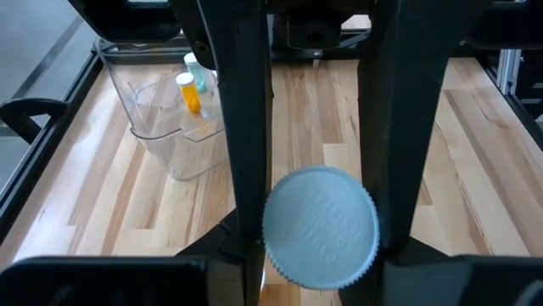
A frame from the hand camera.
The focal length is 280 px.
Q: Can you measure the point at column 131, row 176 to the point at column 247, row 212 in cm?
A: 36.7
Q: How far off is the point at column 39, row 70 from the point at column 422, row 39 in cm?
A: 257.2
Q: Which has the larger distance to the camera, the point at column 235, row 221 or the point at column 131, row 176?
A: point at column 131, row 176
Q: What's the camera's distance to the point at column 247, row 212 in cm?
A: 7.2
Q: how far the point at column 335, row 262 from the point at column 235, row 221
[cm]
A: 2.8
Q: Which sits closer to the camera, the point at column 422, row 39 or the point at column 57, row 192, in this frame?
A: point at column 422, row 39
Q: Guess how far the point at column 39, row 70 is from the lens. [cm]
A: 192.0
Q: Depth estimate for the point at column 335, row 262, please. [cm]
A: 6.6
